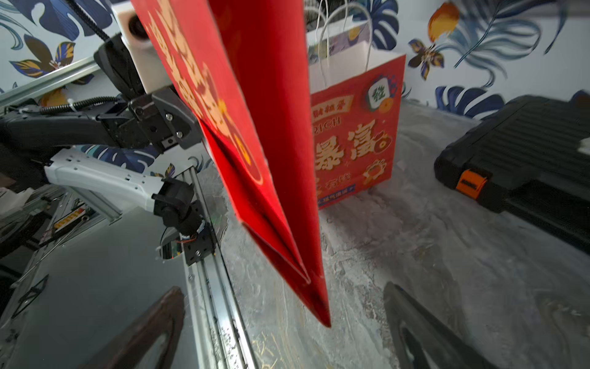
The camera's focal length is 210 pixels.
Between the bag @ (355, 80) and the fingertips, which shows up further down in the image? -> the fingertips
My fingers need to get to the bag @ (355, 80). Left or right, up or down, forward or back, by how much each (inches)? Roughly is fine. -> 4 to the right, 3 up, 12 forward
